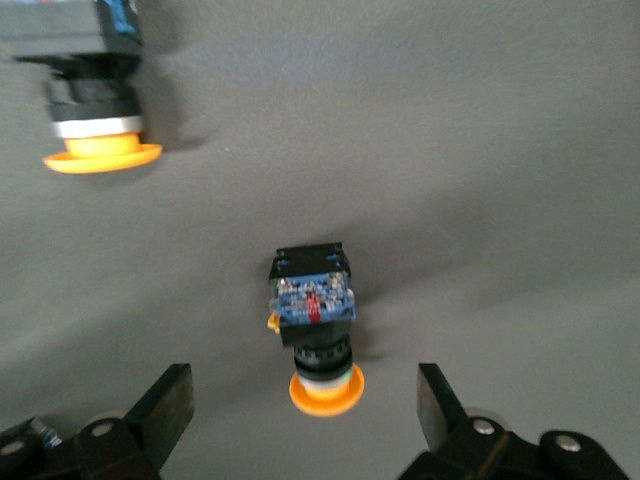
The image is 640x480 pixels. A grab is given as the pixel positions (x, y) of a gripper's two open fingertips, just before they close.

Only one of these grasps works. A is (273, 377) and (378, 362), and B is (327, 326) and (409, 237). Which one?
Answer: A

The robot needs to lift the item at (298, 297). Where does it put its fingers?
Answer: [[254, 329], [371, 314]]

